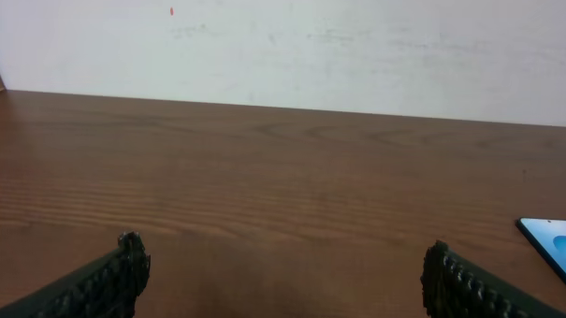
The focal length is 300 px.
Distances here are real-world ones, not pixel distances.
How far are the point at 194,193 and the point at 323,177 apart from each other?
0.171 m

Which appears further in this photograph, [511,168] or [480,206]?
[511,168]

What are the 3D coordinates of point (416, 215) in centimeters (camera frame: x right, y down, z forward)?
(16.2, 6.8, 36.6)

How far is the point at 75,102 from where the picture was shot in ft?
1.887

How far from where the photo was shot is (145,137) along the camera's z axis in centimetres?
48.0

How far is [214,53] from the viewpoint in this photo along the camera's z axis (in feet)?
1.845

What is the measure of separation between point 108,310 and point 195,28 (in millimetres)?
542

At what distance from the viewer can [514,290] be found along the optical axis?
66 mm

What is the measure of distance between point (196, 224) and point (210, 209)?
0.027m

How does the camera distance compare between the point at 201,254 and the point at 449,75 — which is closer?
the point at 201,254

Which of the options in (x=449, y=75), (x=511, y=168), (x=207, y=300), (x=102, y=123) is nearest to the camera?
(x=207, y=300)

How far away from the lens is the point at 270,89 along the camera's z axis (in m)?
0.600

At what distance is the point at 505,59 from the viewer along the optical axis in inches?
22.56

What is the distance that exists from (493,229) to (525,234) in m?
0.034

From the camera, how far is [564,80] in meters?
0.597

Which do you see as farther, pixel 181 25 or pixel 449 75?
pixel 449 75

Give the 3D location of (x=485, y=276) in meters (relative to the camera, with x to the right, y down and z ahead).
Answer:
(0.049, 0.028, 0.073)

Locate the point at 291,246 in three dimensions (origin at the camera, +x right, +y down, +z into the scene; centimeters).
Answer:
(0.9, 8.9, 31.2)

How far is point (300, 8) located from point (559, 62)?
0.513 metres

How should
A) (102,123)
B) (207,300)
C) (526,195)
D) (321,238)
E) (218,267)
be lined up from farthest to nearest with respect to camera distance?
(102,123), (526,195), (321,238), (218,267), (207,300)

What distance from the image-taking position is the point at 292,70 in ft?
1.906

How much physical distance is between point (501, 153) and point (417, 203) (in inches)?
9.81

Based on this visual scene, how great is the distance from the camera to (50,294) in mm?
66
